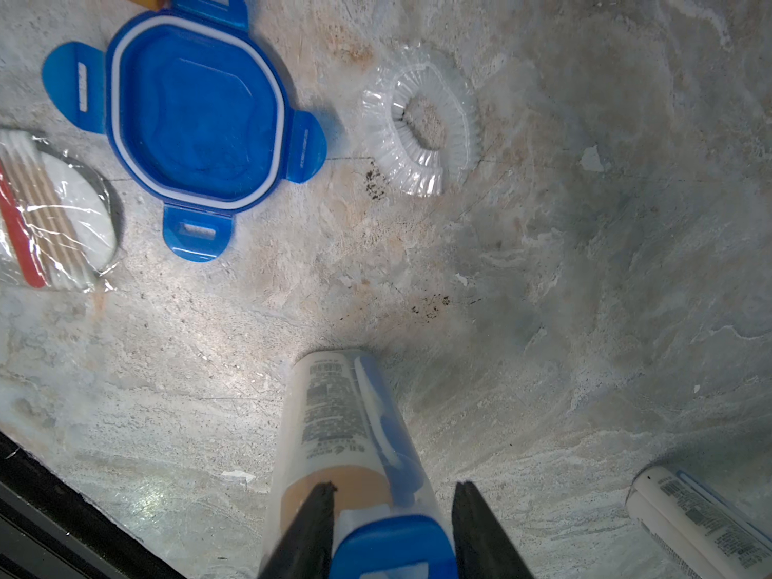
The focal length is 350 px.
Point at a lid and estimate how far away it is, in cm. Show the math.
Pixel: (185, 93)
Endpoints: (122, 163), (262, 51)
Apparent size = √((262 − 122)² + (163 − 51)²) = 179 px
True size ≈ 8.6 cm
Depth = focal length × true size / apparent size = 350 × 8.6 / 179 = 16.8 cm
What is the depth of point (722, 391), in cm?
34.5
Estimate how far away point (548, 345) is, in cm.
27.7
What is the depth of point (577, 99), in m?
0.217
